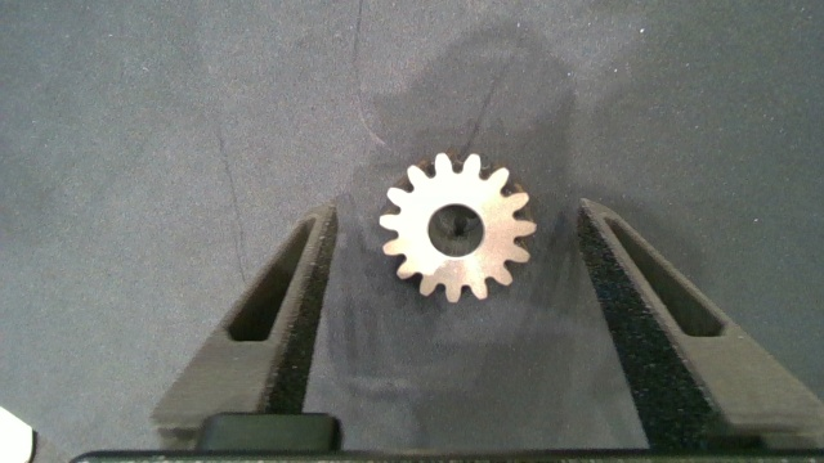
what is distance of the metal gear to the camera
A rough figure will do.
About 117 millimetres.

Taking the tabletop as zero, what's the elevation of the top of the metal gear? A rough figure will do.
About 20 millimetres.

